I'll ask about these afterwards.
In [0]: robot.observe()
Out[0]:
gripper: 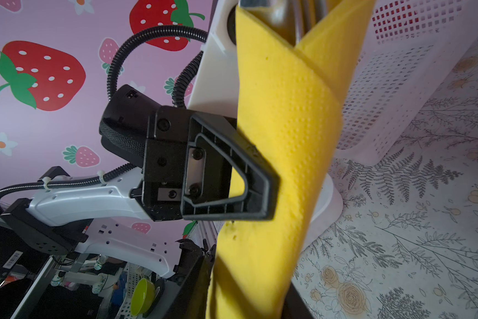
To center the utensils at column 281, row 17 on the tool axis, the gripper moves 2 centimeters to the right and 10 centimeters up.
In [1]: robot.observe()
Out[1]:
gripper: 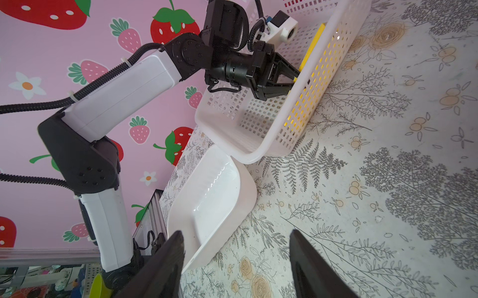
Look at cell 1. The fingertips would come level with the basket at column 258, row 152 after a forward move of 13 centimeters.
